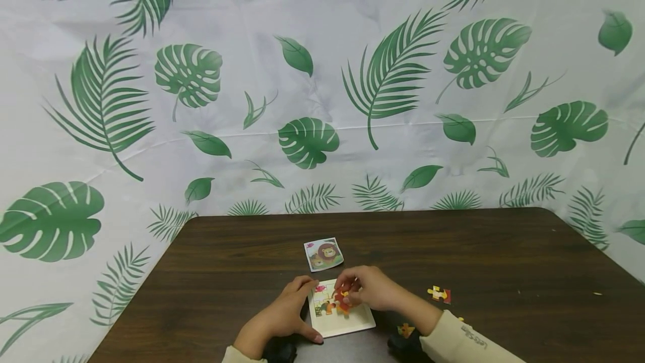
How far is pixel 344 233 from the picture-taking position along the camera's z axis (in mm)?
629

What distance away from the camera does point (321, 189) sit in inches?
26.08

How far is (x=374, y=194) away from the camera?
0.669m

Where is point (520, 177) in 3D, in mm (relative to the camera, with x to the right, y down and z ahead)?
(536, -15, 641)

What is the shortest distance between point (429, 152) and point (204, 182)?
0.587m

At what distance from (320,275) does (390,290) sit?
0.186 m

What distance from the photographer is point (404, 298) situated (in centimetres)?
35.0

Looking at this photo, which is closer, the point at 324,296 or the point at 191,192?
the point at 324,296

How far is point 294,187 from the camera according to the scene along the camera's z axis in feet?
2.172

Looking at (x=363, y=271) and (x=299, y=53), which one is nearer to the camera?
(x=363, y=271)

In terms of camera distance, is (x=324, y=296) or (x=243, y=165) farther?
(x=243, y=165)

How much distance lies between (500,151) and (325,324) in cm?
59.6

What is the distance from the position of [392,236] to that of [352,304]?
0.783 ft

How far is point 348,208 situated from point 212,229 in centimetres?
38.0

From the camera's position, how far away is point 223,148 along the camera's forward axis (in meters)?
0.598

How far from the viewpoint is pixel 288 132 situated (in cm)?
57.6

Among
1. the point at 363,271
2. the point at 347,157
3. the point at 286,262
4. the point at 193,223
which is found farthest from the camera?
the point at 193,223

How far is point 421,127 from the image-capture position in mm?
570

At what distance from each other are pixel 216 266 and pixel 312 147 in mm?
380

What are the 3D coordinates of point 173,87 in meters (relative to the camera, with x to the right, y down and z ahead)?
(-0.312, -0.226, 0.516)

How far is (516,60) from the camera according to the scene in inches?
19.16

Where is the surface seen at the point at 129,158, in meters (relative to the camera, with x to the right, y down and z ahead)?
(-0.397, -0.056, 0.502)

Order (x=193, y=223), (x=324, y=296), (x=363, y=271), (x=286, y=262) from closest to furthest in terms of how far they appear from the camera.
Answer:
1. (x=363, y=271)
2. (x=324, y=296)
3. (x=286, y=262)
4. (x=193, y=223)
